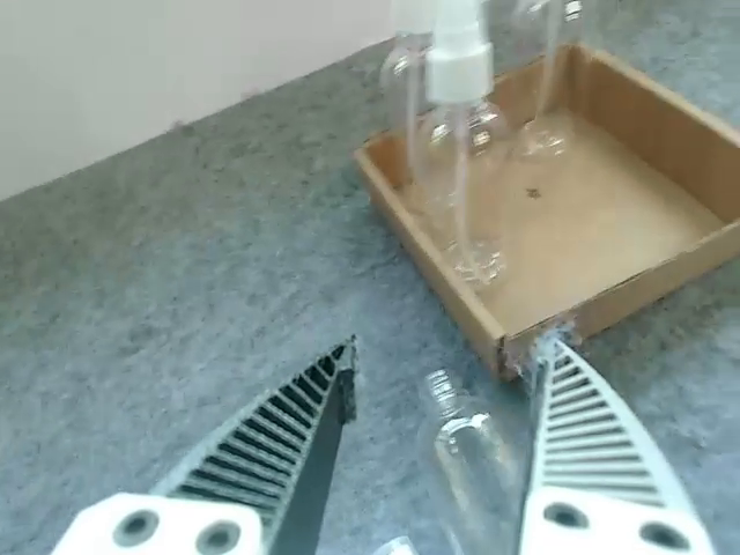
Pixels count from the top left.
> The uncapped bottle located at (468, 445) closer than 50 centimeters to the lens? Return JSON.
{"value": true}
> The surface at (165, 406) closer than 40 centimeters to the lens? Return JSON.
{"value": true}
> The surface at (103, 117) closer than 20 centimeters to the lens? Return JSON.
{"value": false}
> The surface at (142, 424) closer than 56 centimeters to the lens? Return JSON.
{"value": true}
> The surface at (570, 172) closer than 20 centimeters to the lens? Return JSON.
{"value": false}
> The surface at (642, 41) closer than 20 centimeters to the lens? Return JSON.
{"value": false}
